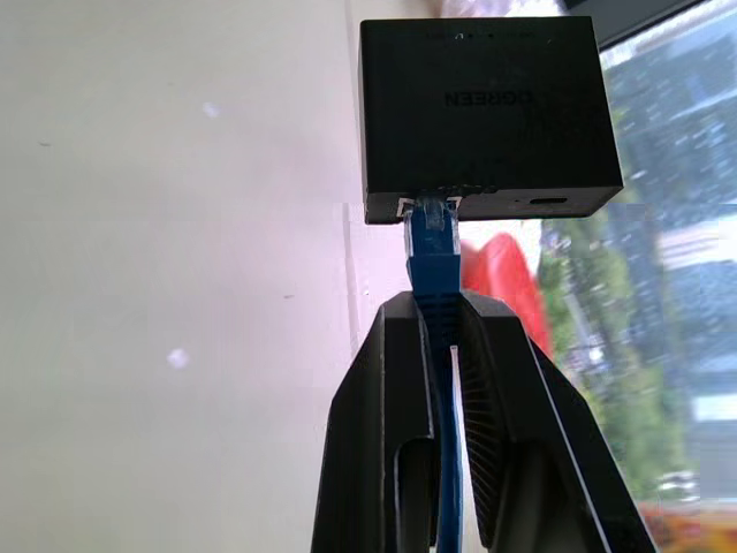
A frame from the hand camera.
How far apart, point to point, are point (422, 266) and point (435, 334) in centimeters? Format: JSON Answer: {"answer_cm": 1.5}
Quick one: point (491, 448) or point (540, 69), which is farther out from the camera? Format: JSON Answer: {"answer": "point (540, 69)"}
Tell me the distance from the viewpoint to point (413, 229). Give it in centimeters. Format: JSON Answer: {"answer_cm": 9.9}
